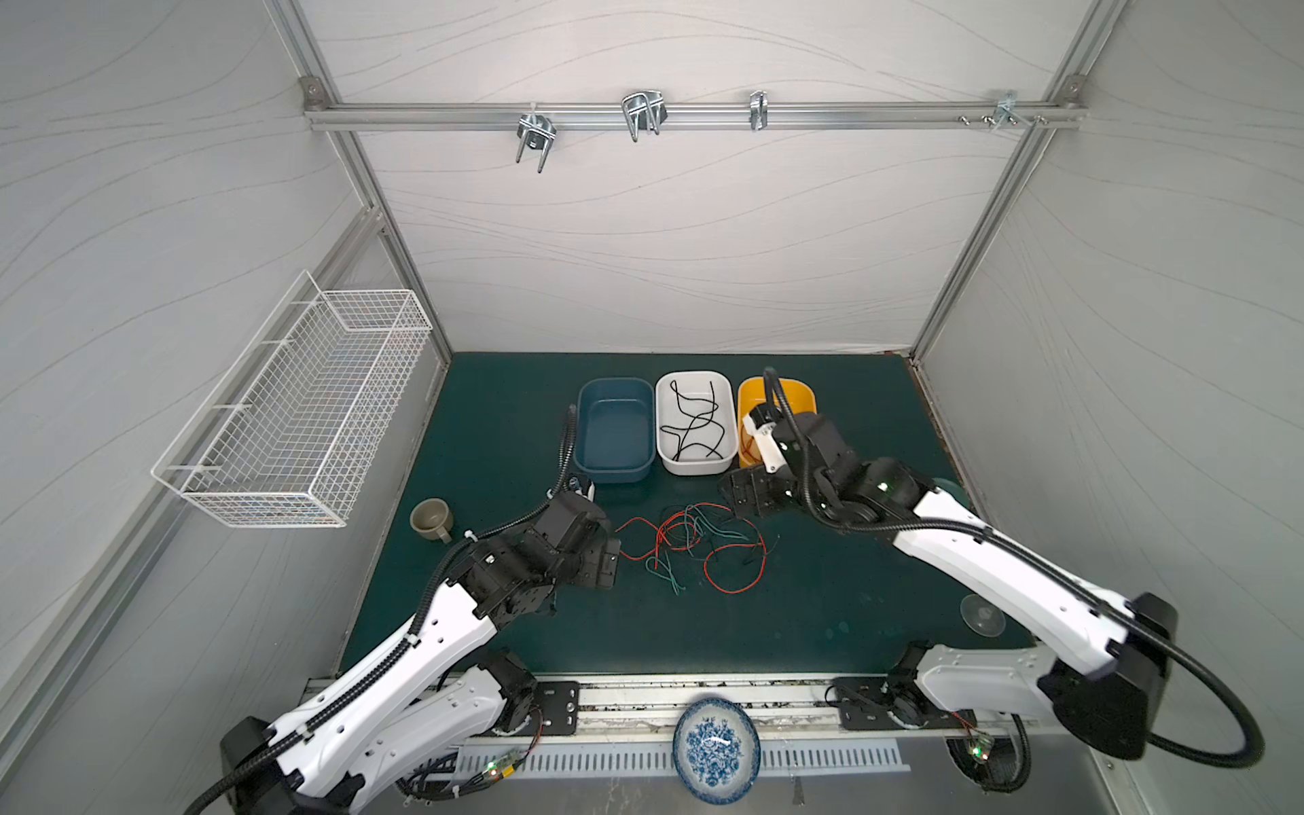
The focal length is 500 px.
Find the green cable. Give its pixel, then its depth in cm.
(662, 570), 88.5 cm
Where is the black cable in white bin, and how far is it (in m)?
(707, 419), 1.094 m
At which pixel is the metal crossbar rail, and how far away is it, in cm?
(621, 116), 68.4 cm
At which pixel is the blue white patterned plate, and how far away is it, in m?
(716, 748), 0.710 m
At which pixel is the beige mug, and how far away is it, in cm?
(430, 518), 93.0 cm
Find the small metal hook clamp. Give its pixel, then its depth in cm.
(758, 117), 79.3 cm
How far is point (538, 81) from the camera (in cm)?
80.0
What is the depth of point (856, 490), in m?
0.53
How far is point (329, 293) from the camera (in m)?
0.77
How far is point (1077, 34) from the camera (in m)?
0.76
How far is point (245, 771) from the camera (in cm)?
38.2
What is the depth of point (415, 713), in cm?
54.9
